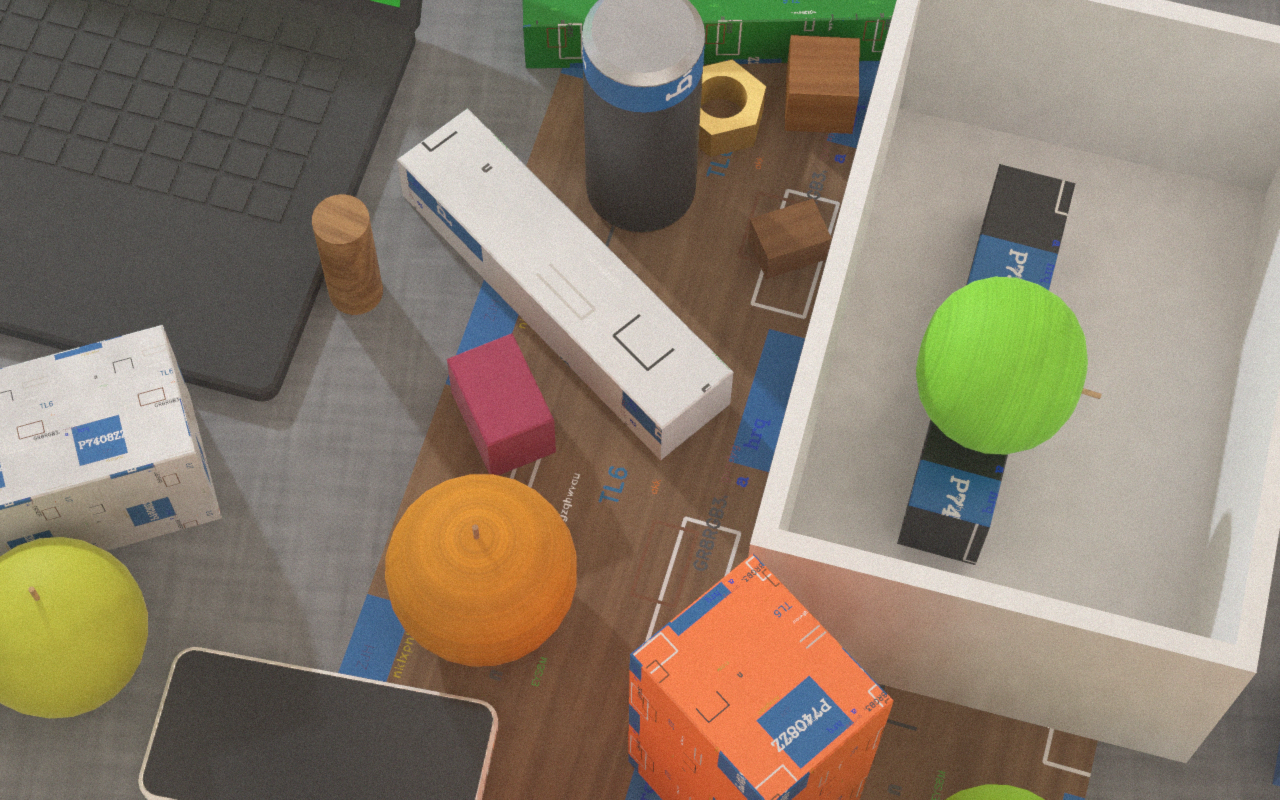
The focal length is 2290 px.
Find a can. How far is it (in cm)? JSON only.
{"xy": [642, 110], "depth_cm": 99.5}
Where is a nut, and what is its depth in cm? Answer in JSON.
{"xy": [738, 92], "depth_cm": 111.8}
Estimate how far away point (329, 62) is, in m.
1.121
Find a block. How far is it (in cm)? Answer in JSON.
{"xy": [502, 405], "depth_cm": 101.6}
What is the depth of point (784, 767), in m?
0.839
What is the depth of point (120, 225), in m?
1.082
